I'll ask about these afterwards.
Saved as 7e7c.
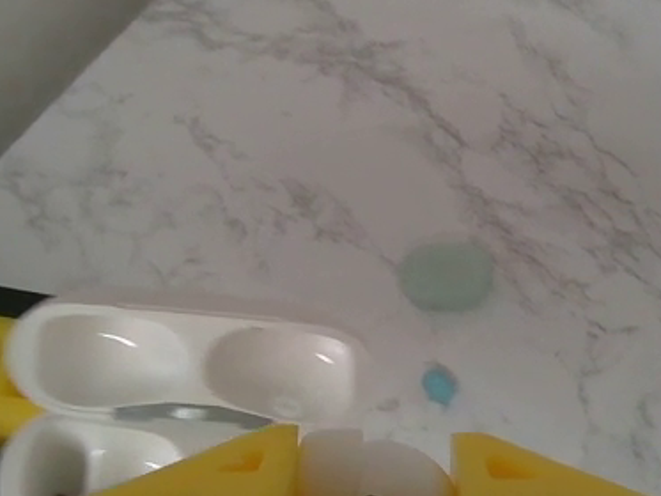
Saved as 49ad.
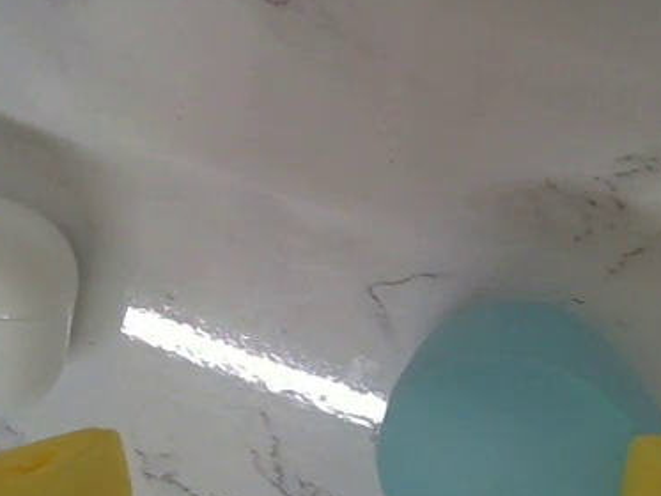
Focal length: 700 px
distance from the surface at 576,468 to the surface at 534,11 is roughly 65 millimetres
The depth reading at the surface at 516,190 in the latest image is 110 millimetres.
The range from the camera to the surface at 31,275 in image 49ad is 128 millimetres.
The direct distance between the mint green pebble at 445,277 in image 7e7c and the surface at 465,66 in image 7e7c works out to 187 millimetres.
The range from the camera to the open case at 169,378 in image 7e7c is 121 millimetres.
